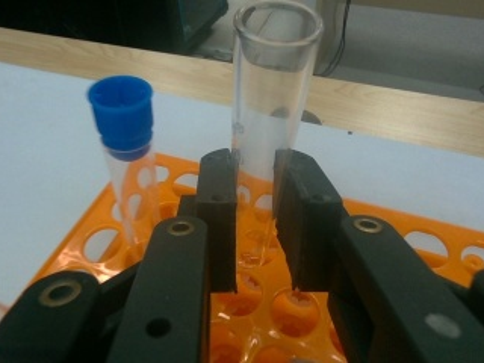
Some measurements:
Please check if the blue cap's width goes beyond 3 centimeters.
no
How long would the blue cap be if I held it up to a ruler? (Unit: cm)
2.0 centimeters or so.
What distance separates the orange rack from the camera? (Unit: cm)
Depth: 12.3 centimeters.
